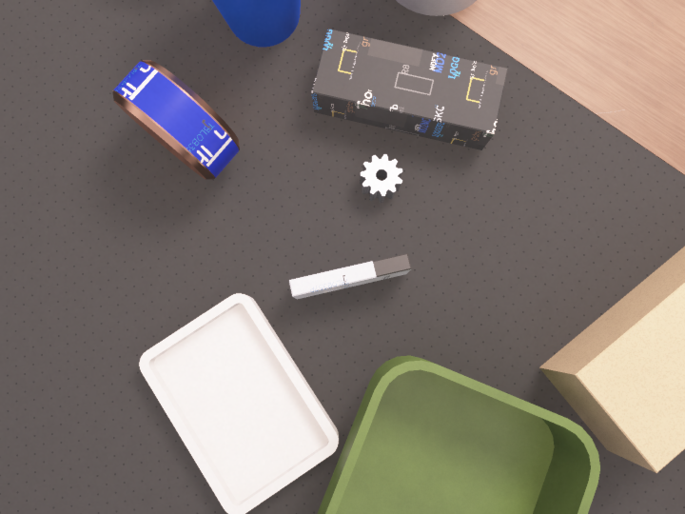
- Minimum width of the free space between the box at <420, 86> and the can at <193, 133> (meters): 0.061 m
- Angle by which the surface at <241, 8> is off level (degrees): 83 deg
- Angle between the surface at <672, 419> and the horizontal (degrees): 0 deg
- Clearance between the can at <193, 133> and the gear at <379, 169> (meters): 0.086 m
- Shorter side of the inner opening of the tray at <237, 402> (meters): 0.077 m
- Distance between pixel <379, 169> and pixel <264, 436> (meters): 0.204 m
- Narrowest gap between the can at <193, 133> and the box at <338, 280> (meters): 0.088 m
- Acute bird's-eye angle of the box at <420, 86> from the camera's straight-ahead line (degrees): 74 deg
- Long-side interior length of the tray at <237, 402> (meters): 0.116 m
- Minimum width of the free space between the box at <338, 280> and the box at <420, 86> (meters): 0.095 m
